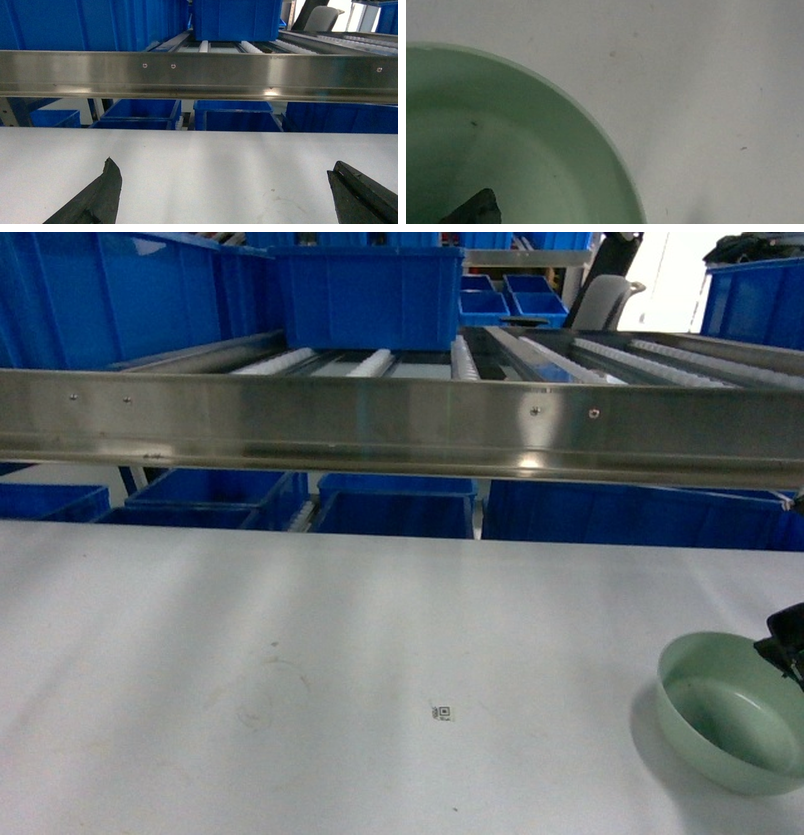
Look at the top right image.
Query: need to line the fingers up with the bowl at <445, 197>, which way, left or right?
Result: left
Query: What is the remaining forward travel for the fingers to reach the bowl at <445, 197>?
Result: around 0.04 m
